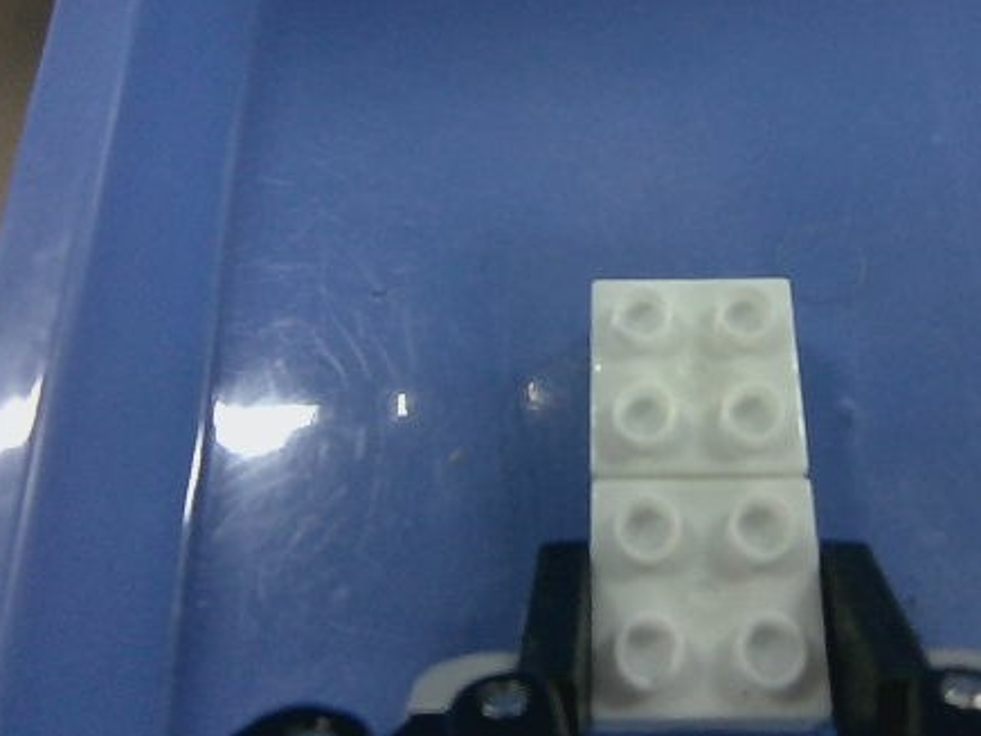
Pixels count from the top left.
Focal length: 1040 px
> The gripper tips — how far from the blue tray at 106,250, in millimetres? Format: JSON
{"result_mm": 110}
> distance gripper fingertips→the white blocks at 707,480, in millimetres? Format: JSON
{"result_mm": 25}
